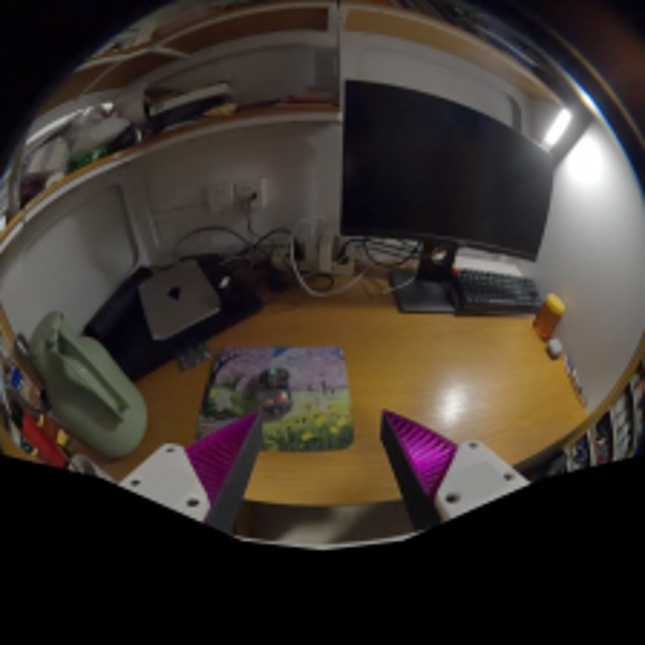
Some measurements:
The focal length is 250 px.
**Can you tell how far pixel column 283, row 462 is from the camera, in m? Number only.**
0.340

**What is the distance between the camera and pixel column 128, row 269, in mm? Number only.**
663

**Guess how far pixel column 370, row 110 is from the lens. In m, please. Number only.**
0.320

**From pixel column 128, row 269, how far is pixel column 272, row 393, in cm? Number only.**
71.5

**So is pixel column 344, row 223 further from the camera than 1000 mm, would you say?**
No.

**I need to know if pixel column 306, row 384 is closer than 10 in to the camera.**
No.

